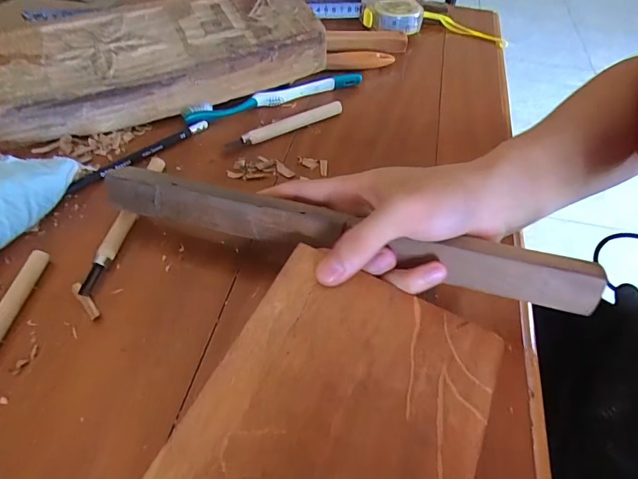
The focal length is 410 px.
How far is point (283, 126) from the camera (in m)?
0.37
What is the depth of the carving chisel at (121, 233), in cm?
30.2
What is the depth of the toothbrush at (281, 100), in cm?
40.8
